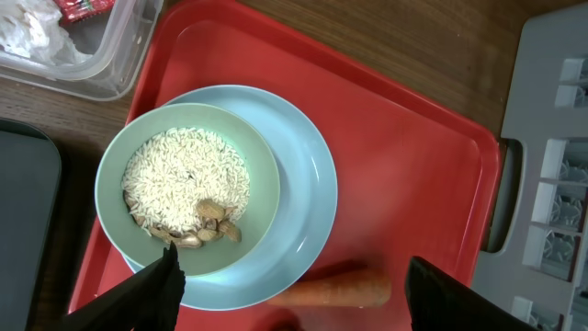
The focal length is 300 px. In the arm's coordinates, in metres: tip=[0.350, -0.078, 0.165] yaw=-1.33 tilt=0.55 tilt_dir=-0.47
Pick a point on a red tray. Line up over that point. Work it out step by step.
Red tray: at (415, 154)
Spot straight below the gripper: (222, 198)
Gap right in the image ~ 0.217 m
Gap up in the image ~ 0.035 m
Image right, in the arm's axes = (cos(yaw), sin(yaw)) = (cos(-1.33), sin(-1.33)) = (0.238, -0.971)
Image up, in the arm's axes = (-sin(yaw), cos(yaw)) = (0.971, 0.238)
Move = gap right * image right + gap up * image up = 0.217 * (0.238, -0.971) + 0.035 * (0.971, 0.238) = (0.086, -0.202) m
New position = tip + move = (0.350, -0.078) + (0.086, -0.202) = (0.436, -0.280) m
Distance to move = sqrt(0.086**2 + (-0.202)**2) = 0.220 m
Lined up already (within 0.02 m)? 0.220 >= 0.02, so no
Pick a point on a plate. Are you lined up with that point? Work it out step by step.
Plate: at (230, 290)
Spot straight below the gripper: (222, 198)
Gap right in the image ~ 0.008 m
Gap up in the image ~ -0.082 m
Image right, in the arm's axes = (cos(yaw), sin(yaw)) = (cos(-1.33), sin(-1.33)) = (0.238, -0.971)
Image up, in the arm's axes = (-sin(yaw), cos(yaw)) = (0.971, 0.238)
Move = gap right * image right + gap up * image up = 0.008 * (0.238, -0.971) + (-0.082) * (0.971, 0.238) = (-0.078, -0.027) m
New position = tip + move = (0.350, -0.078) + (-0.078, -0.027) = (0.272, -0.105) m
Distance to move = sqrt((-0.078)**2 + (-0.027)**2) = 0.083 m
Lined up (within 0.02 m)? 0.083 >= 0.02, so no
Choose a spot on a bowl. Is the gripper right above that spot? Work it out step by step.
Bowl: at (209, 258)
Spot straight below the gripper: (222, 198)
Gap right in the image ~ -0.012 m
Gap up in the image ~ -0.041 m
Image right, in the arm's axes = (cos(yaw), sin(yaw)) = (cos(-1.33), sin(-1.33)) = (0.238, -0.971)
Image up, in the arm's axes = (-sin(yaw), cos(yaw)) = (0.971, 0.238)
Move = gap right * image right + gap up * image up = -0.012 * (0.238, -0.971) + (-0.041) * (0.971, 0.238) = (-0.043, 0.002) m
New position = tip + move = (0.350, -0.078) + (-0.043, 0.002) = (0.307, -0.076) m
Distance to move = sqrt((-0.043)**2 + 0.002**2) = 0.043 m
Lined up (within 0.02 m)? 0.043 >= 0.02, so no
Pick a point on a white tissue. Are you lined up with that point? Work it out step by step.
White tissue: at (35, 39)
Spot straight below the gripper: (222, 198)
Gap right in the image ~ -0.115 m
Gap up in the image ~ 0.106 m
Image right, in the arm's axes = (cos(yaw), sin(yaw)) = (cos(-1.33), sin(-1.33)) = (0.238, -0.971)
Image up, in the arm's axes = (-sin(yaw), cos(yaw)) = (0.971, 0.238)
Move = gap right * image right + gap up * image up = -0.115 * (0.238, -0.971) + 0.106 * (0.971, 0.238) = (0.076, 0.137) m
New position = tip + move = (0.350, -0.078) + (0.076, 0.137) = (0.426, 0.059) m
Distance to move = sqrt(0.076**2 + 0.137**2) = 0.157 m
Lined up (within 0.02 m)? 0.157 >= 0.02, so no
